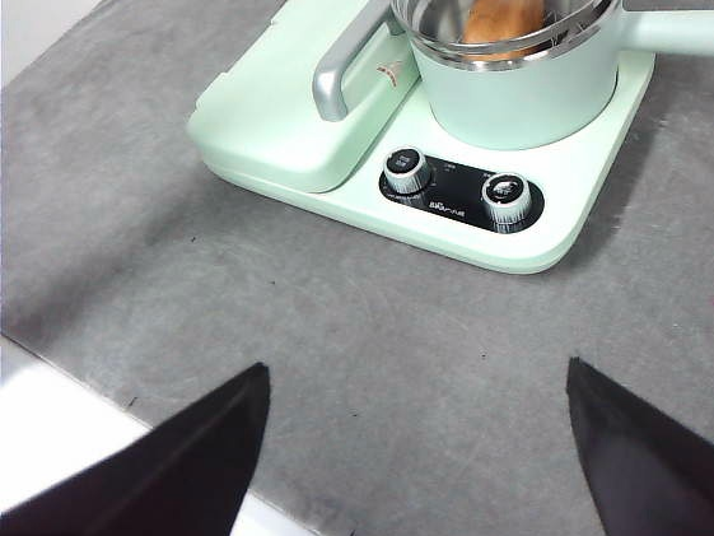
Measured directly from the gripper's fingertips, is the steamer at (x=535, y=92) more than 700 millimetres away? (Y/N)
N

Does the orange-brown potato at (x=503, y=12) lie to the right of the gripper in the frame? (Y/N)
Y

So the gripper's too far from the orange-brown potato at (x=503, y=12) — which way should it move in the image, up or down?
up

